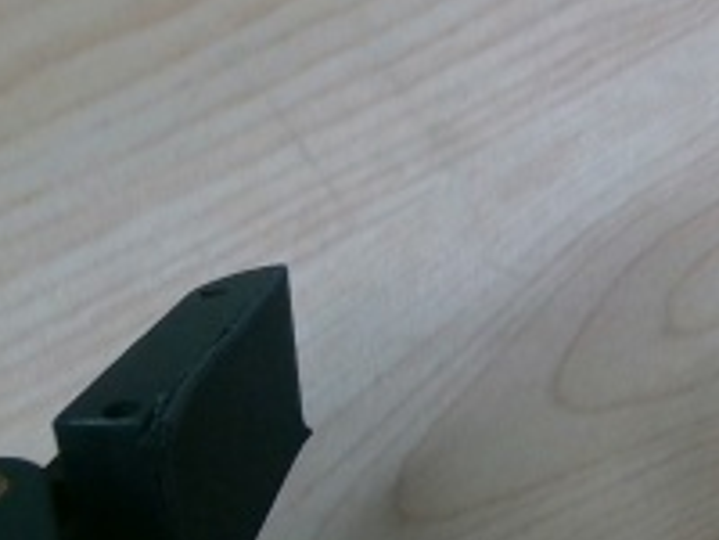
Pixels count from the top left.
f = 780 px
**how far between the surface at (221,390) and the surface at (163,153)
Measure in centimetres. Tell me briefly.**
The distance of the surface at (221,390) from the surface at (163,153) is about 8.4 centimetres.

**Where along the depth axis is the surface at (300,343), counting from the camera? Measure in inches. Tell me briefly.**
The surface at (300,343) has a depth from the camera of 5.2 inches.

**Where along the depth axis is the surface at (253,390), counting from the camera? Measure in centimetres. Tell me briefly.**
The surface at (253,390) has a depth from the camera of 8.9 centimetres.

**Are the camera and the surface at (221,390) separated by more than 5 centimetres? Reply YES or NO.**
YES

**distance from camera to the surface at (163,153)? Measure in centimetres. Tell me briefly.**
Relative to the camera, the surface at (163,153) sits at a depth of 15.6 centimetres.

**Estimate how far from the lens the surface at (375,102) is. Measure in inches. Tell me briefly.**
The estimated depth of the surface at (375,102) from the camera is 5.9 inches.

